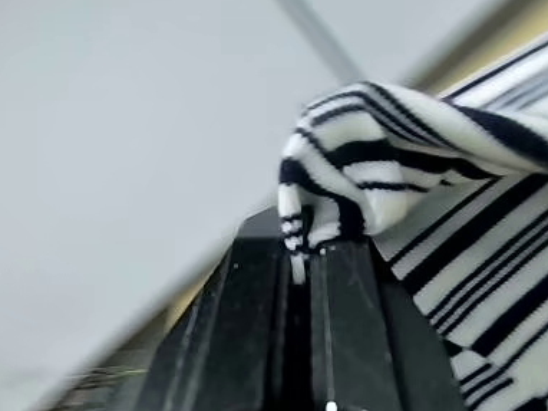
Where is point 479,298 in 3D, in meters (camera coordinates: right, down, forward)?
(0.048, 0.022, 0.098)

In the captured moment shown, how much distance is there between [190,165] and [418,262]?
791 millimetres

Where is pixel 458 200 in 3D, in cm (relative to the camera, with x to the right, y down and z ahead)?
(4.0, -0.1, 9.1)

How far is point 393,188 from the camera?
76 millimetres

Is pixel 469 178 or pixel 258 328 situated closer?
pixel 258 328

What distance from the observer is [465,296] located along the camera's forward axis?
99 millimetres

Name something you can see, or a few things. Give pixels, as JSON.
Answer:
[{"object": "plain grey wall", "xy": [69, 40]}]

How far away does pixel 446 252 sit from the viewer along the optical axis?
0.320ft

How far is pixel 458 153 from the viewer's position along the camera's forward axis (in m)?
0.076

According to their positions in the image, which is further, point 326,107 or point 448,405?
point 326,107

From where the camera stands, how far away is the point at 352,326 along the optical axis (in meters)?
0.060

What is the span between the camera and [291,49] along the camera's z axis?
2.601 feet

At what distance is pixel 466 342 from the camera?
0.101 meters

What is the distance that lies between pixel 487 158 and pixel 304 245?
3.8 centimetres

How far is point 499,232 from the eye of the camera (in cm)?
9.2

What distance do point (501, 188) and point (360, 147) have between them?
0.120 ft

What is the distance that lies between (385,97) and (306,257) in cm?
3.1
